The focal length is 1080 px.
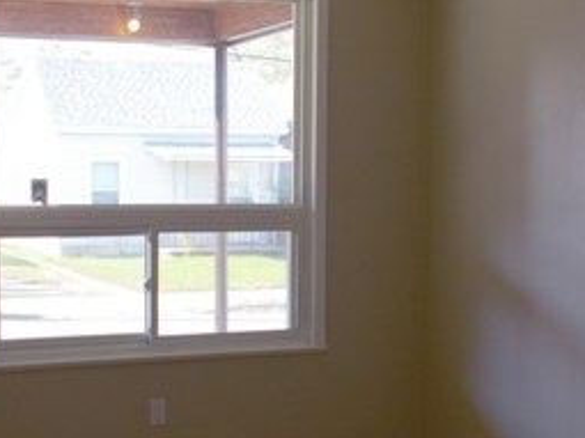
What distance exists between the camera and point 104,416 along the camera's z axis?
15.3 feet

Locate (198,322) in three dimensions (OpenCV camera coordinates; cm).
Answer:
(-43, 48, 495)

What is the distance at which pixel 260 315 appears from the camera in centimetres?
509

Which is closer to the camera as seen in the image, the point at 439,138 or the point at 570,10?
the point at 570,10

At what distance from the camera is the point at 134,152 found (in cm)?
476

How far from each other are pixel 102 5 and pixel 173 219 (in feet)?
3.24

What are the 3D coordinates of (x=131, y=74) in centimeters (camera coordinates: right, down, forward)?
(-71, -64, 475)

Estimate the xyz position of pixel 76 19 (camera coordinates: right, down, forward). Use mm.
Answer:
(-936, -865, 4661)

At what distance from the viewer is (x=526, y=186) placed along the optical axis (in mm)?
4620

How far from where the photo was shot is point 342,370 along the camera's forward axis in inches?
203

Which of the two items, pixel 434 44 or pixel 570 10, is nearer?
pixel 570 10

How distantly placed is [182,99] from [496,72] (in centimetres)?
140

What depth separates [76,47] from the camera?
4.66 metres

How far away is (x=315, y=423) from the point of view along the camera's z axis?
16.7ft

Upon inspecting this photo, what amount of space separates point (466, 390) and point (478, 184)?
957 millimetres

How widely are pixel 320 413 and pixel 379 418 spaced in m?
0.32

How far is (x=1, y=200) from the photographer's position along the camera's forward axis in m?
4.54

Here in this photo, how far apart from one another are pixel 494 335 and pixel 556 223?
2.15 ft

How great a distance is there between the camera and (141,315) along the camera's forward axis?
4.82 metres

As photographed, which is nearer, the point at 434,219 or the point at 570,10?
the point at 570,10

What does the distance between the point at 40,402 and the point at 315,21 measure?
2.13m
